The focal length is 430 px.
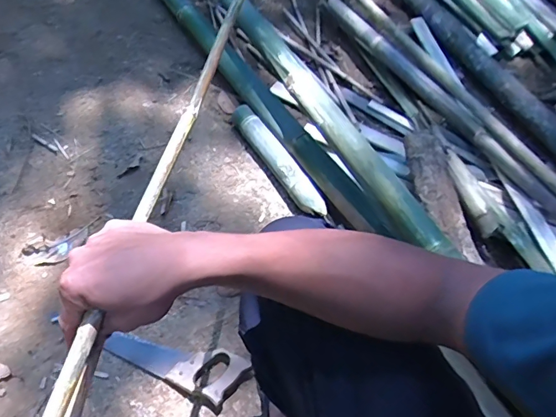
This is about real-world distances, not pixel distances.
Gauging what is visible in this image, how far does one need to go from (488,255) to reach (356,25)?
81.7 cm

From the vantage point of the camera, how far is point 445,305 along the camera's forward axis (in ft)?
1.115

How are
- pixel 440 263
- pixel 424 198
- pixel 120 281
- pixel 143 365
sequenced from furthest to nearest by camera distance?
pixel 424 198 > pixel 143 365 > pixel 440 263 > pixel 120 281

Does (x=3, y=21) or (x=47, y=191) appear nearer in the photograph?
(x=47, y=191)

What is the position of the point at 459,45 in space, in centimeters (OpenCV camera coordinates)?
(61.5, -55.4, 150.2)

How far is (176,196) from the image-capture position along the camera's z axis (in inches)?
40.74

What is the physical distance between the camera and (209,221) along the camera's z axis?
102.4cm

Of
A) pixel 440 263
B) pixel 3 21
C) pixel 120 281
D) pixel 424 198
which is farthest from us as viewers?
pixel 3 21

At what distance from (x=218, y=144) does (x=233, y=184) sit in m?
0.145

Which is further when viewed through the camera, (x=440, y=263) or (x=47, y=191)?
(x=47, y=191)

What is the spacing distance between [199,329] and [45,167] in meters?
0.579

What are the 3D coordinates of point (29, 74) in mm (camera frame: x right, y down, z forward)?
(-748, -403, 1258)

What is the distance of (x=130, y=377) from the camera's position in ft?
2.634

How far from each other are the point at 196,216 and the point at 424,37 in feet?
3.394

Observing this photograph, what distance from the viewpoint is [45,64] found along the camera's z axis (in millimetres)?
1288

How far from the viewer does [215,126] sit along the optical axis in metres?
1.174

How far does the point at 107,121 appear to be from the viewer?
45.30 inches

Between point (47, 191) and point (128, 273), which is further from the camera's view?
point (47, 191)

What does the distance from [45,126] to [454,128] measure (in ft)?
3.619

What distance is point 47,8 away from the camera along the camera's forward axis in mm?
1438

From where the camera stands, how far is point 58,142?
1098mm

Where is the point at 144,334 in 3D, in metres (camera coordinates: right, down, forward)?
(-0.270, 0.254, 0.856)

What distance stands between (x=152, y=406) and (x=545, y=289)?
0.696 meters
